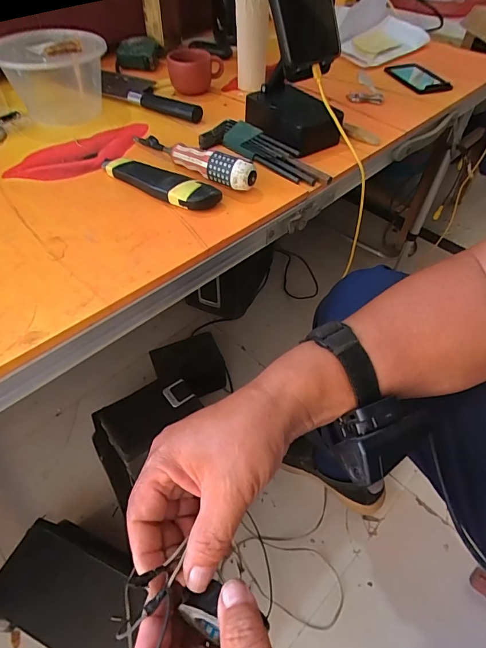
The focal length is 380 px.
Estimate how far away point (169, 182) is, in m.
0.412
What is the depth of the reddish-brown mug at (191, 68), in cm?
60.4
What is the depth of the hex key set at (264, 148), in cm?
48.0
